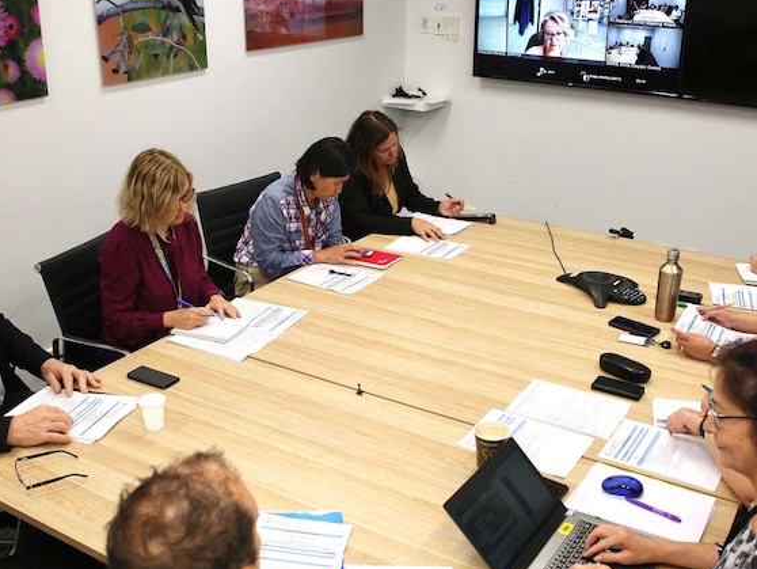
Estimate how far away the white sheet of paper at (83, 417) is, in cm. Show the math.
Edges: (5, 416), (137, 400)
Actual span ~ 38.9 cm
Span in the image = sqrt((137 - 5)**2 + (416 - 400)**2) = 133 px
Focal length ~ 830 px
Depth = focal length * actual span / span in the image = 830 * 38.9 / 133 = 242.8 cm
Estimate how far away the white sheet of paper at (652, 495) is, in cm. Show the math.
Edges: (578, 485), (708, 523)
Actual span ~ 32.8 cm
Span in the image = sqrt((708 - 578)**2 + (523 - 485)**2) = 135 px
Depth = focal length * actual span / span in the image = 830 * 32.8 / 135 = 201.7 cm
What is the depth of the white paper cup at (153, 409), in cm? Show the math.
Edges: (151, 392), (151, 431)
Actual span ~ 10.9 cm
Span in the image = 431 - 392 = 39 px
Depth = focal length * actual span / span in the image = 830 * 10.9 / 39 = 232.0 cm
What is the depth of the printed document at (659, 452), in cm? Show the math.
Edges: (603, 445), (720, 481)
Actual span ~ 33.1 cm
Span in the image = sqrt((720 - 603)**2 + (481 - 445)**2) = 122 px
Depth = focal length * actual span / span in the image = 830 * 33.1 / 122 = 225.2 cm
